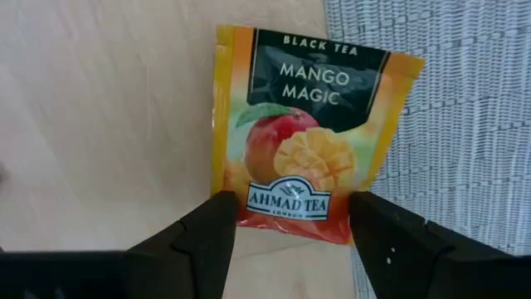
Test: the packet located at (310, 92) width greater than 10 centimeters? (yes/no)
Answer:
No.
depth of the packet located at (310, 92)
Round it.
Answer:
9 centimeters.
